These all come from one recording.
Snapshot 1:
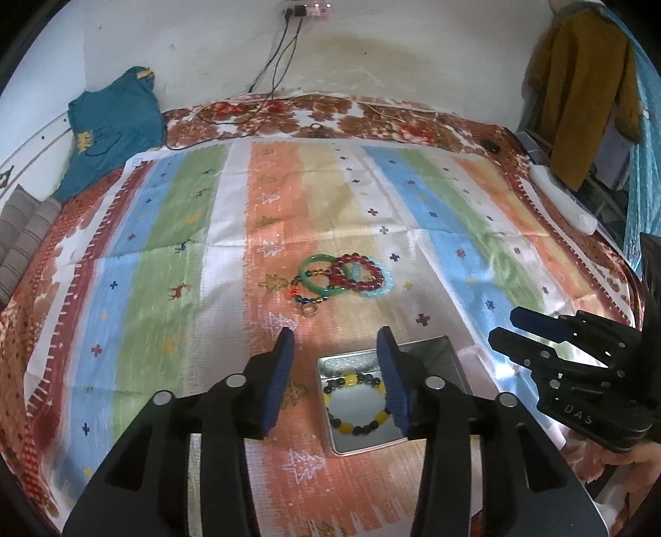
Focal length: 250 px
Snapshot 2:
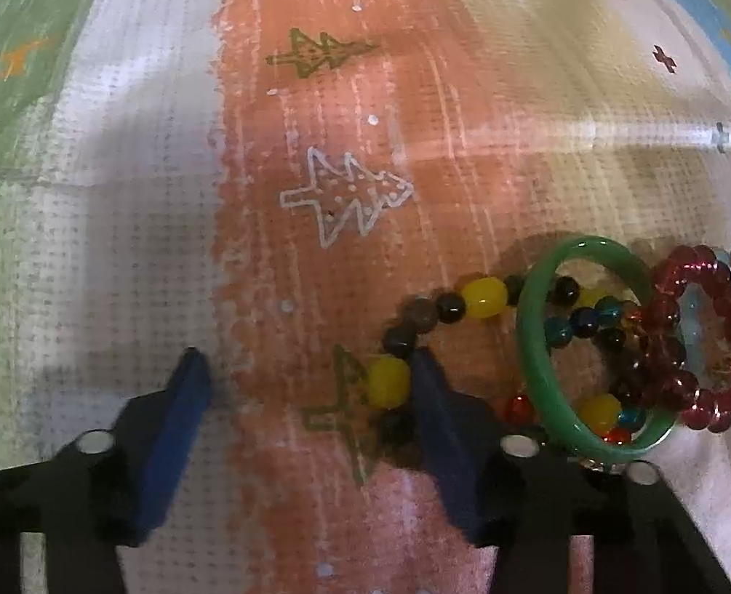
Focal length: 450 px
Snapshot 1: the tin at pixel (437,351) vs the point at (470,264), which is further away point at (470,264)
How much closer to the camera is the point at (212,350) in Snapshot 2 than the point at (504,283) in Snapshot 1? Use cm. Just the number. 28.5
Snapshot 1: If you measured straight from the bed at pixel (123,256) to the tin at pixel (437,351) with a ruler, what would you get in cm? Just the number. 49.1
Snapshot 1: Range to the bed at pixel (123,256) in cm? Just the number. 32.2
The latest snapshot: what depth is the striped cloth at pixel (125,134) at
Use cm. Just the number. 12.9
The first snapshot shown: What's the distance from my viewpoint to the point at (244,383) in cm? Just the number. 7.7
